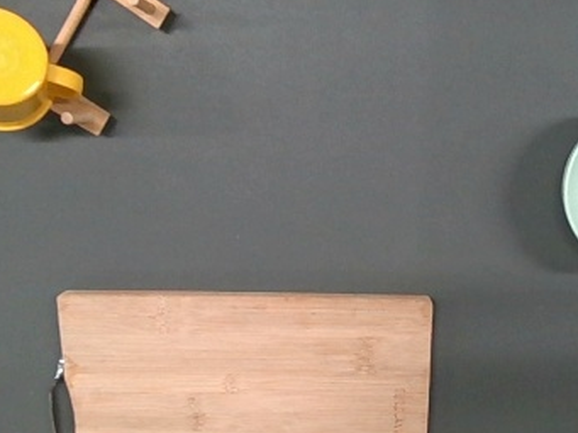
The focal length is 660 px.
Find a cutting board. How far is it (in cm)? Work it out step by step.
Location: (246, 415)
Edges: (73, 411), (426, 416)
Span in pixels = sqrt((426 - 73)**2 + (416 - 411)**2) = 353 px
Actual span ~ 32.5 cm
Distance from the camera = focal length * actual span / span in pixels = 660 * 32.5 / 353 = 60.8 cm
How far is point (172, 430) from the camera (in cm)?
60.8
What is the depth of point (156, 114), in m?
0.55
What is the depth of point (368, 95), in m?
0.55
